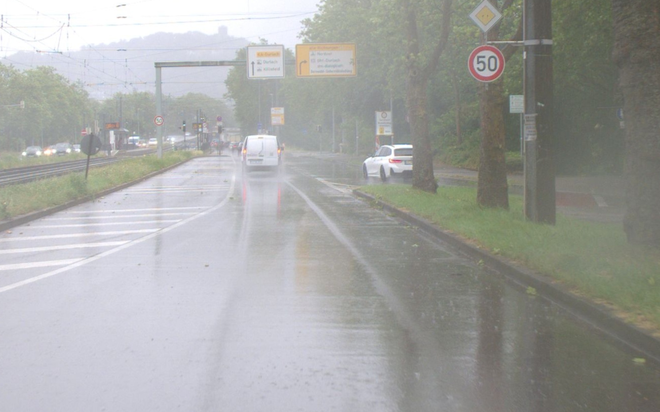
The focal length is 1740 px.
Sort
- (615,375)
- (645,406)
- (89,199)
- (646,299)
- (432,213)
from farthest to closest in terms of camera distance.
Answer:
(89,199) > (432,213) > (615,375) > (645,406) > (646,299)

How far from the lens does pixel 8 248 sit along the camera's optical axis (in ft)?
76.4

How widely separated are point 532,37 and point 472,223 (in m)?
5.05

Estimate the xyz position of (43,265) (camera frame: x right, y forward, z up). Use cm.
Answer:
(-340, 2055, -70)

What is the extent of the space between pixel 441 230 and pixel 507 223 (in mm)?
2294

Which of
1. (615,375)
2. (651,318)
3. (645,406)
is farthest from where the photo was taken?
(615,375)

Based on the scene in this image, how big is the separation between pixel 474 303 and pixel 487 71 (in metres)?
3.75

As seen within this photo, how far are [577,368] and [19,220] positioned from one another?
950 cm

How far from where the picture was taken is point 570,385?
27.9 m

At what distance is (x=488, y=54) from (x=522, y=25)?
724 mm

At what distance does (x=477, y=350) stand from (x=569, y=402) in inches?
66.0

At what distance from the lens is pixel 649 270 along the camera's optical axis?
17.1m

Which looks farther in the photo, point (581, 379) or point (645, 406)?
point (581, 379)

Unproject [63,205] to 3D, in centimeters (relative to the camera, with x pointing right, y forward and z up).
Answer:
(-550, 3565, 1)

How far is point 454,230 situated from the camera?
91.3 feet

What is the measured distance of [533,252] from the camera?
2038 centimetres

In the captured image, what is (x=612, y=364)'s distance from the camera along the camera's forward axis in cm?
2785

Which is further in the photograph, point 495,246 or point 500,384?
point 500,384

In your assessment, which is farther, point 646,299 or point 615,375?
point 615,375

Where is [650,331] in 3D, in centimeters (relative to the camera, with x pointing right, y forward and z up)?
(244, 1330, -95)

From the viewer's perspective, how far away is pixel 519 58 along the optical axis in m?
28.0

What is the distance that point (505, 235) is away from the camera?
921 inches

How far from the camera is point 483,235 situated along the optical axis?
24.6 meters
